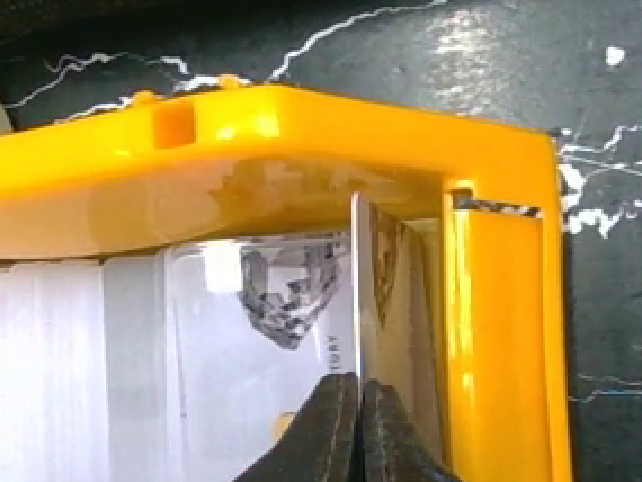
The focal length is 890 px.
**distance camera the spot at 352,75
Report lengths in cm. Answer in JSON.**
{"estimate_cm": 21.0}

**distance camera the spot at 41,399
Report lengths in cm. Answer in JSON.**
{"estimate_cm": 20.0}

**distance camera the spot at 512,145
Report lengths in cm. Answer in JSON.**
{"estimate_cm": 16.0}

**distance camera the spot at 293,447
Report lengths in cm. Answer in JSON.**
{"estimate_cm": 10.7}

**distance camera the spot at 523,462
Report lengths in cm. Answer in JSON.**
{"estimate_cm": 15.7}

**distance camera the spot at 476,77
Report lengths in cm. Answer in JSON.**
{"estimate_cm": 20.2}

**How far does the camera sit from the spot at 613,393 in cm? Answer in JSON.**
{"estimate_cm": 18.9}

